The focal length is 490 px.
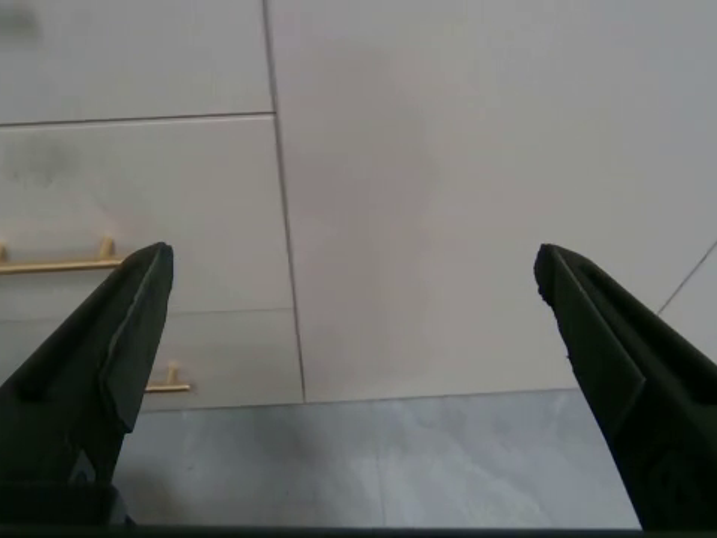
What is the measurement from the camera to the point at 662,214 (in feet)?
1.591

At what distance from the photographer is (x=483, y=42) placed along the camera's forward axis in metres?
0.340

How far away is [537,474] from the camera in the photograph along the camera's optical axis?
733mm

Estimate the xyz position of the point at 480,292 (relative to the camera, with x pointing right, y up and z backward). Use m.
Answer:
(0.137, -0.027, -0.570)

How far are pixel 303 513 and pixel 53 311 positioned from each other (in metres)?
0.434

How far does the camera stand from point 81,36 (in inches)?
11.92

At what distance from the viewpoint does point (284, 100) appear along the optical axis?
35.9cm

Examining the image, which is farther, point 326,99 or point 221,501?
point 221,501

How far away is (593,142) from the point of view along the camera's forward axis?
0.413m

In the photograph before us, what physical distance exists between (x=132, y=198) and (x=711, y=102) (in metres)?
0.472

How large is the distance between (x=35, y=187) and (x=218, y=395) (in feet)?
1.414

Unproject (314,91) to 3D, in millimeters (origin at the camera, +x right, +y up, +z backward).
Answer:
(-34, 130, -357)

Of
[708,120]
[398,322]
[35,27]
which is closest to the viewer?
[35,27]

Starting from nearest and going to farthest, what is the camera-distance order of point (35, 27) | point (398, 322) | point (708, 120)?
point (35, 27) → point (708, 120) → point (398, 322)

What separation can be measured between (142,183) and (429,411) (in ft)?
1.885

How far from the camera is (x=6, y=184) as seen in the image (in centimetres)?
38.3

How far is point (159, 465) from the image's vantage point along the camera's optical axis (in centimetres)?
72.4

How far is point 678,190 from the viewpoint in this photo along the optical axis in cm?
46.2

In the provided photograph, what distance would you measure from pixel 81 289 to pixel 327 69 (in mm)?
353

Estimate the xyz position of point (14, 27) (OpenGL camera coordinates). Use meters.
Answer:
(-0.220, 0.154, -0.292)

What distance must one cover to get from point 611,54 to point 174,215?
36.8 centimetres

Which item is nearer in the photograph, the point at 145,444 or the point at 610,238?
the point at 610,238

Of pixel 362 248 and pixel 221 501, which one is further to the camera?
pixel 221 501
